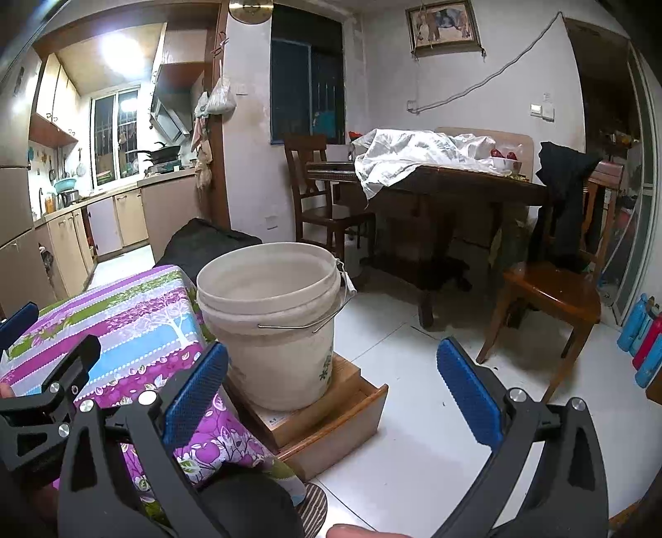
If you stretched a string from the wooden box at (327, 410) straight to the dark wooden table at (448, 191), how long would it be? [mm] Digits only.
=> 620
How far from the camera would you say the spot at (478, 123) is? [mm] Digits only.
=> 1288
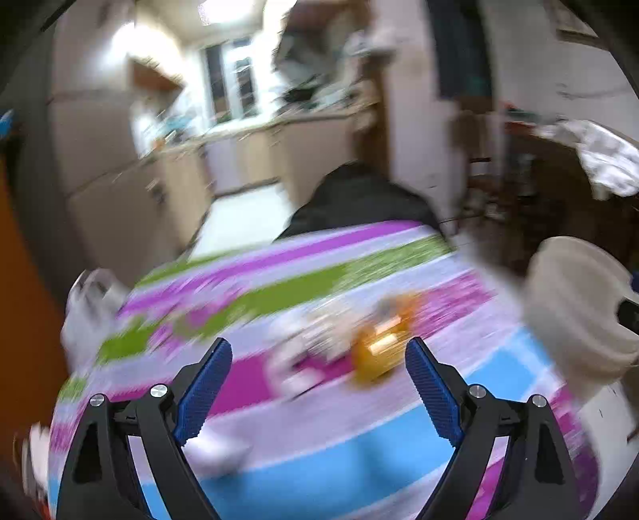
If you stretched a string from the spot at (270, 171) straight to the spot at (233, 157), how long would it be? [mm] Digits only.
=> 505
How far from the camera would you say the striped tablecloth at (359, 431) is? [mm] Digits only.
=> 168
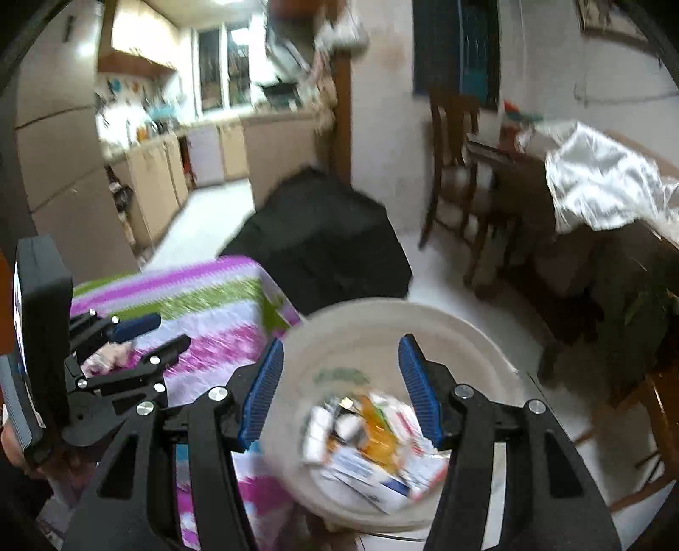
If you stretched a string from the spot at (253, 278) straight to the spot at (195, 173), how long would it be? [mm] Digits only.
=> 2910
How far from the camera would you say the spot at (150, 366) is? [mm] Digits only.
=> 123
